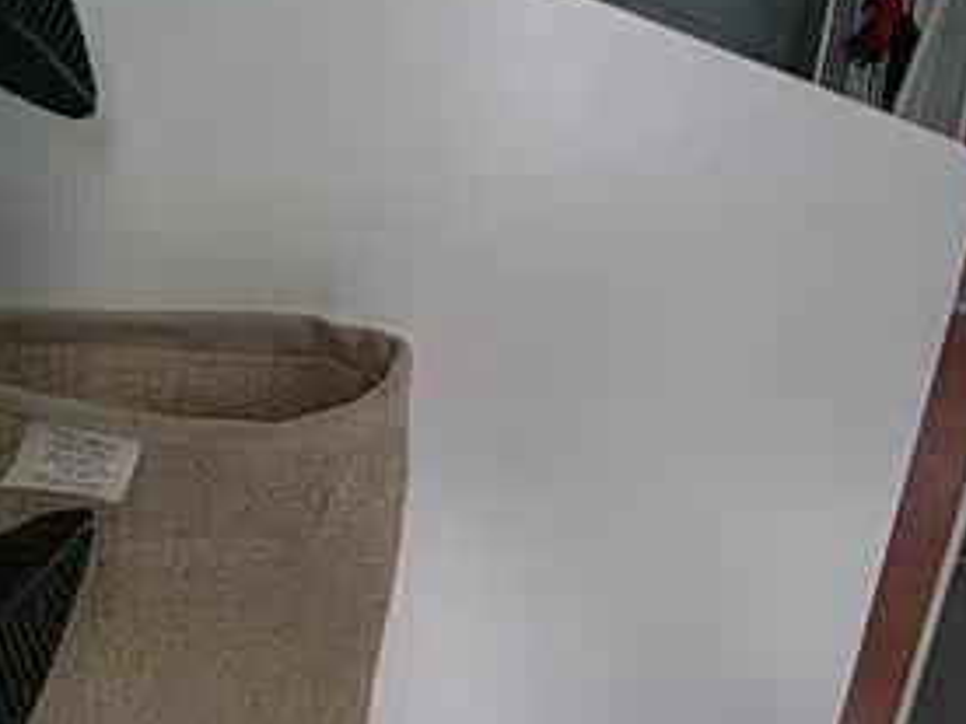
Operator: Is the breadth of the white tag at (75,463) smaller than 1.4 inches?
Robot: yes
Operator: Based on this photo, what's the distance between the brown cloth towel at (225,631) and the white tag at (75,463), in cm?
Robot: 7.4 centimetres
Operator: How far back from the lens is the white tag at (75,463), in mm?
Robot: 202 millimetres
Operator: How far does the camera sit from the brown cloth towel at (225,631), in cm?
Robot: 23.3 centimetres
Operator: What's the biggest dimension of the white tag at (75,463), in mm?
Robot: 29 millimetres
